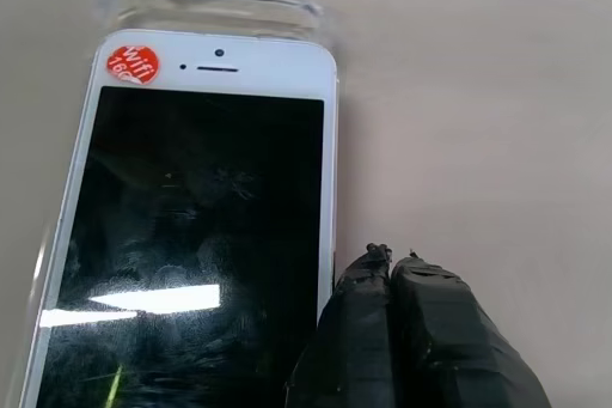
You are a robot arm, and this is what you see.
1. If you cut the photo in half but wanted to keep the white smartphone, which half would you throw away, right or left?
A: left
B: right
B
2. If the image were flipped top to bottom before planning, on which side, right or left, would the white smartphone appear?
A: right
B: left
B
